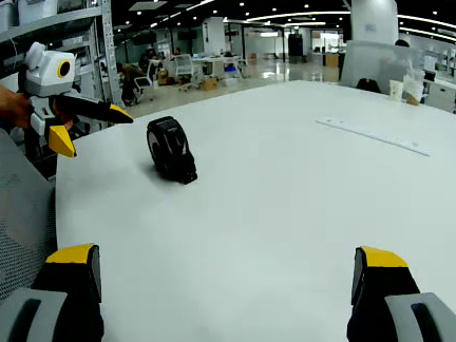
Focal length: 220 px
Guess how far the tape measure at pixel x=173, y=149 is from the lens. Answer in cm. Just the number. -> 31.5
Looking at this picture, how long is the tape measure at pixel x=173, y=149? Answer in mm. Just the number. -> 101
